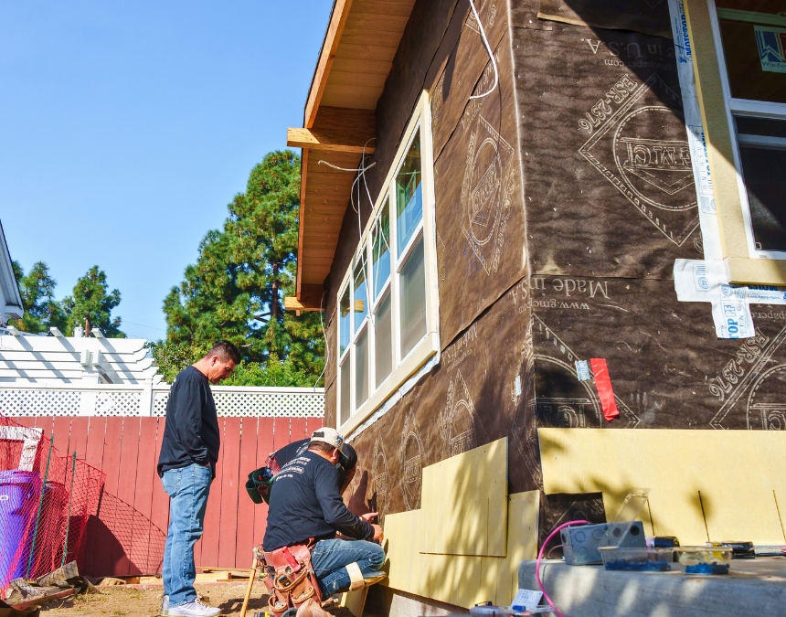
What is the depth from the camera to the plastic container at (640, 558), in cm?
193.2
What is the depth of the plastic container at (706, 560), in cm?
174.7
